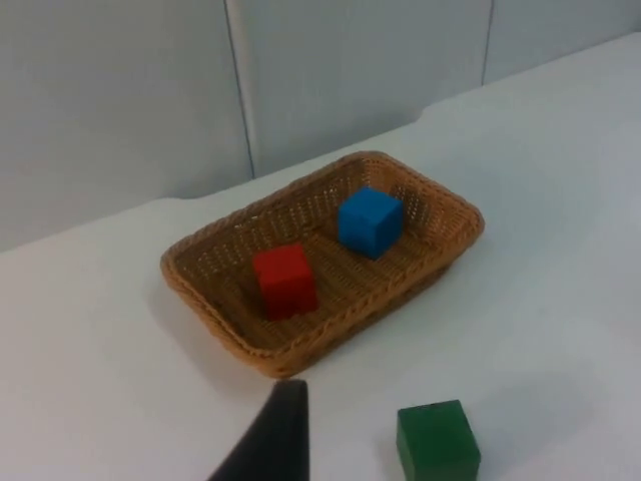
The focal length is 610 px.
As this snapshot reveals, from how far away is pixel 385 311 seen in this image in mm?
598

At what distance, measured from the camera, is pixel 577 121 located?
0.878 meters

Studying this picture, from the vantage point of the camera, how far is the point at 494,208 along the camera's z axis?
737 mm

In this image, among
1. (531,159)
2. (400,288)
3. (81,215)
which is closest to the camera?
(400,288)

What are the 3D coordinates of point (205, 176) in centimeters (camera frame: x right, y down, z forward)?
(-15.5, -9.7, 80.2)

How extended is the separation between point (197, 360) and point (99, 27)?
1.162 ft

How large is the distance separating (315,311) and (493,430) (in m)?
0.198

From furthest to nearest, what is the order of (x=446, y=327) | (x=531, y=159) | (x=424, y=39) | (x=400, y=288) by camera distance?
(x=424, y=39) → (x=531, y=159) → (x=446, y=327) → (x=400, y=288)

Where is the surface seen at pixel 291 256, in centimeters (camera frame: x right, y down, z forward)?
(-3.2, 0.4, 59.7)

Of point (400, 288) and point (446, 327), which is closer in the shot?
point (400, 288)

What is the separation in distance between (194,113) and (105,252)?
0.641ft

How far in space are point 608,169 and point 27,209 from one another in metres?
0.704

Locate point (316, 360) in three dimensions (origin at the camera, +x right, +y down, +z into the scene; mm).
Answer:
(-7, 101, 571)

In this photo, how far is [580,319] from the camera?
0.600 meters

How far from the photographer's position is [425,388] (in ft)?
1.796

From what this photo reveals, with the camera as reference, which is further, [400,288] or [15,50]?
[15,50]

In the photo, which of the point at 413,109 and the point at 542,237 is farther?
the point at 413,109

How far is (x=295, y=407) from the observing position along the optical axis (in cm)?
10.7

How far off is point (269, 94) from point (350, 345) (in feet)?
1.185

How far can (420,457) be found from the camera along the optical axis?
1.465ft

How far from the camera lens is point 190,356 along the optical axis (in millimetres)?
588

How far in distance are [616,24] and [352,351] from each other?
835 millimetres

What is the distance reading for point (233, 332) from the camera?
0.524 meters
